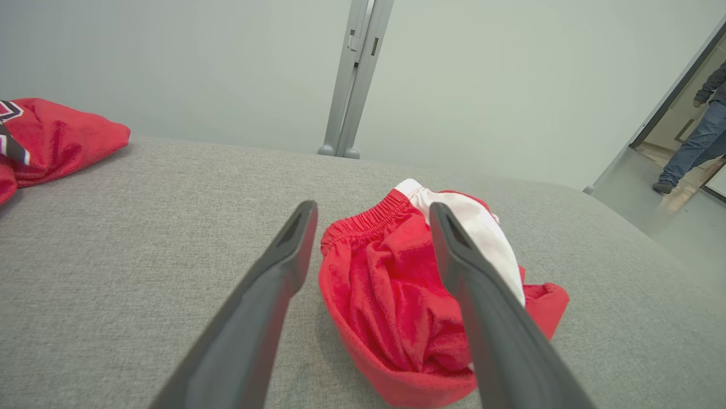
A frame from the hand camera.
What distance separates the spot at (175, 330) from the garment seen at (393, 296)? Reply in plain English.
approx 5.1 inches
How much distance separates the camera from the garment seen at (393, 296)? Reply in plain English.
Maybe 6.0 inches.
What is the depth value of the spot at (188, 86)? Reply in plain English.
It's 21.5 inches away.
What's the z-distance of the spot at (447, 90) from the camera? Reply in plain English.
26.4 inches from the camera.
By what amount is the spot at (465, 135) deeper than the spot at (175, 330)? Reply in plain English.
Estimated 23.6 inches.
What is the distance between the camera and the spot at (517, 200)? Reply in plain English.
Roughly 17.1 inches.
